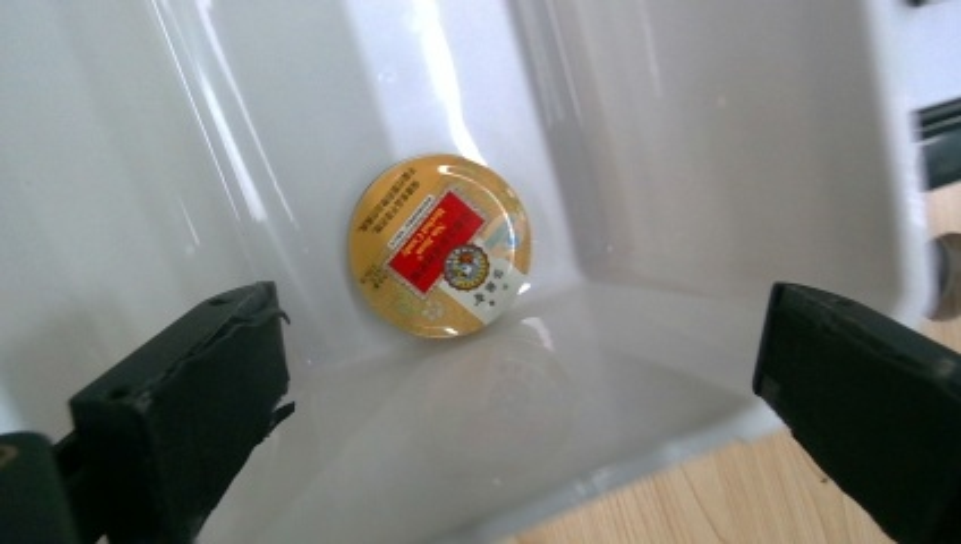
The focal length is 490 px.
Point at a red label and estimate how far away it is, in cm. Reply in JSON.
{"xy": [452, 223], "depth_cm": 19.9}
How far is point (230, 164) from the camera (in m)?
0.194
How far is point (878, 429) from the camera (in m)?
0.067
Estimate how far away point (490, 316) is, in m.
0.204
